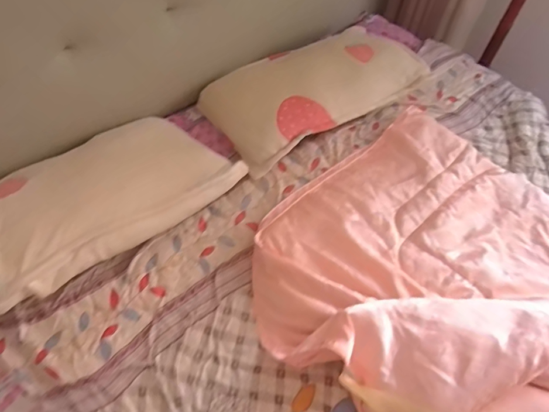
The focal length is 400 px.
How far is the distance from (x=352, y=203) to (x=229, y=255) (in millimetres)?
352

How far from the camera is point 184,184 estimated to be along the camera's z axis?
39.38 inches

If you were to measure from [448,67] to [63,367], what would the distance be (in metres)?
1.473

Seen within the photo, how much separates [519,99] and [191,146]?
3.575 ft

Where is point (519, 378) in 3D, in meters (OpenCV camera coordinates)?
(0.475, 0.334, 0.772)

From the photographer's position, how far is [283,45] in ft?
4.395

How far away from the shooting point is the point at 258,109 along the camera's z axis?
3.728 feet

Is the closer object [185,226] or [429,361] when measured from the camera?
[429,361]

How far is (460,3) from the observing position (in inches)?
63.94

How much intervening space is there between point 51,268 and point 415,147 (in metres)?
0.987

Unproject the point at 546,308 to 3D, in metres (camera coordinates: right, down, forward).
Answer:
(0.610, 0.230, 0.892)

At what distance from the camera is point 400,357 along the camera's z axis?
0.812 metres

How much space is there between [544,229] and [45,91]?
6.003 ft

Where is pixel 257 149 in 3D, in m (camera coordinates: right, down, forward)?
(-0.047, -0.158, 1.115)

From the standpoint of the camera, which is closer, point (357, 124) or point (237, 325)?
point (237, 325)

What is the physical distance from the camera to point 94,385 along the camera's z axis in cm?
83.3

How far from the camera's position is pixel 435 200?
107.9 centimetres

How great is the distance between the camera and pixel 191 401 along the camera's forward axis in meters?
0.825

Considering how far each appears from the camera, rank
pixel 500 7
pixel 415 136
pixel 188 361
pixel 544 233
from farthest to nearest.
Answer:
pixel 500 7 → pixel 415 136 → pixel 544 233 → pixel 188 361

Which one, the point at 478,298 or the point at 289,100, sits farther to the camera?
the point at 289,100

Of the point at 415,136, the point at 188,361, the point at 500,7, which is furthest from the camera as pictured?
the point at 500,7

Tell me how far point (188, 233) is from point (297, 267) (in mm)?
307

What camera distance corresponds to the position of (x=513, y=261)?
3.272ft
